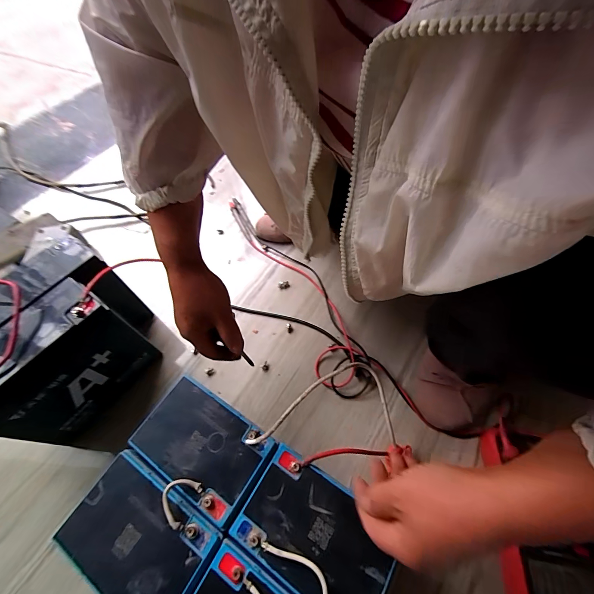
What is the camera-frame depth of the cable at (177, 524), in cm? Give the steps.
Edges: (164, 516), (201, 483)
True span across the line of sight ~ 5.0 cm
Apparent span = sqrt((201 - 164)**2 + (516 - 483)**2) = 50 px
Focal length ~ 300 px
Distance = focal length * true span / apparent span = 300 * 5.0 / 50 = 30.0 cm
